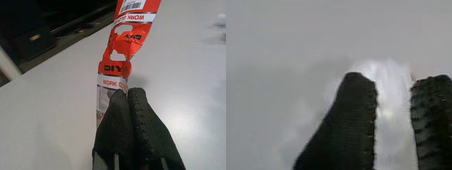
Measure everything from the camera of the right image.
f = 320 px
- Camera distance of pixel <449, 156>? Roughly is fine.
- 7 cm.
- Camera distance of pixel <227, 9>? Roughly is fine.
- 25 cm.
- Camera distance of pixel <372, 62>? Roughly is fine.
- 21 cm.
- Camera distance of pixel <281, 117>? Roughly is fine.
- 19 cm.
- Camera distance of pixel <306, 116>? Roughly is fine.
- 19 cm.
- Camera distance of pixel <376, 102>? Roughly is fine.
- 9 cm.
